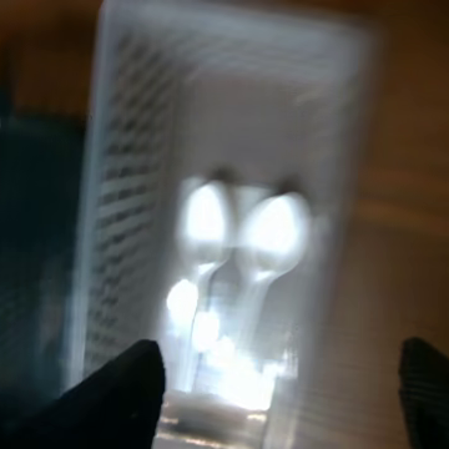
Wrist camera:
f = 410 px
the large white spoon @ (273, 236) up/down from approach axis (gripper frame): 6cm down
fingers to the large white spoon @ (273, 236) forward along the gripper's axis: 18cm
